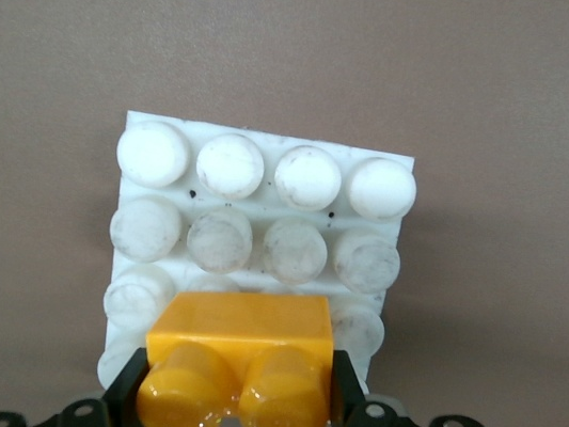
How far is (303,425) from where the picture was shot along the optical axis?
0.386ft

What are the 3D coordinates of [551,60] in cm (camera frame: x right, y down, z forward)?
(11.9, -6.8, 18.7)

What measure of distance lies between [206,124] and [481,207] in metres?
0.133

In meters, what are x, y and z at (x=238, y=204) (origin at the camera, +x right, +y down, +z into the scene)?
(-0.021, -0.004, 0.184)

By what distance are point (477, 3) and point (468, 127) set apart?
0.053 metres

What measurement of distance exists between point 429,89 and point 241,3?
90 mm

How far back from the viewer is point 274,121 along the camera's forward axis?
18.4 centimetres

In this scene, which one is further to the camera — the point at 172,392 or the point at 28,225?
the point at 28,225

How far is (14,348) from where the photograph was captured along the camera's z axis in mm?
194

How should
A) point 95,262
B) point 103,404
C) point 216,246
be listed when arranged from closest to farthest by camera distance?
1. point 103,404
2. point 216,246
3. point 95,262

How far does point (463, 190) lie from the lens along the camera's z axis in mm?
196

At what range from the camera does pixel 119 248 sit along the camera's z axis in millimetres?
167

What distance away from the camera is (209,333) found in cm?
13.3

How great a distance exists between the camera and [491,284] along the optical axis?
0.673 ft

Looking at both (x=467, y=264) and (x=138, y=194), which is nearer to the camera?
(x=138, y=194)

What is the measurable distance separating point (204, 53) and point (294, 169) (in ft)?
0.211

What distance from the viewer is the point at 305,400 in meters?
0.118
